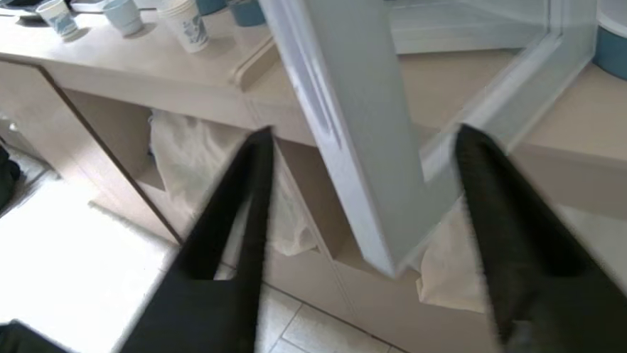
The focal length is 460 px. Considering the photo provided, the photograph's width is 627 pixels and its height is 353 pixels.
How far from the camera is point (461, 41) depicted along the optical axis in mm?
620

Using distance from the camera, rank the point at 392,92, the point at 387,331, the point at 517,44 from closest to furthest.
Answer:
the point at 392,92, the point at 517,44, the point at 387,331

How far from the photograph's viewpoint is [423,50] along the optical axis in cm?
65.2

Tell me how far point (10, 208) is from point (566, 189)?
275.7 centimetres

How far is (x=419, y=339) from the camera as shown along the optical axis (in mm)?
1137

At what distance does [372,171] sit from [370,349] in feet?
3.652

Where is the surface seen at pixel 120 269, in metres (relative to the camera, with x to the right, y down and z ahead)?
(-0.774, 0.369, 1.898)

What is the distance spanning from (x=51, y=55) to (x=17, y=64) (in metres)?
0.220

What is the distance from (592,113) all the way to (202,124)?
3.192 feet

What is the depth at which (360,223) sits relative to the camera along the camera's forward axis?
1.229ft

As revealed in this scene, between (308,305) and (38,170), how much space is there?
6.459 ft

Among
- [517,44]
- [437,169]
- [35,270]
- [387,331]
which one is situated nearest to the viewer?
[437,169]

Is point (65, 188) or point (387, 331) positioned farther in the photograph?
point (65, 188)

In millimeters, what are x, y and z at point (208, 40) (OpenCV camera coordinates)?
(-213, -278, 943)

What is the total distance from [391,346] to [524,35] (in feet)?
3.201

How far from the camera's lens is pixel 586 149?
46.7 centimetres

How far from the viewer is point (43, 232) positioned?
7.425 ft

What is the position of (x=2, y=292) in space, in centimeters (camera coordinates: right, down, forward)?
(-136.3, 50.8, 208.4)

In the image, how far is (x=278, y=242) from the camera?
3.870ft

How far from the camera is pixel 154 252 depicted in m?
1.885

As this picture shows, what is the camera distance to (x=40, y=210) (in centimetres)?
239.5

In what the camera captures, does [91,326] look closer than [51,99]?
No

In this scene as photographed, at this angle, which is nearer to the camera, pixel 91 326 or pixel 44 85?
pixel 44 85
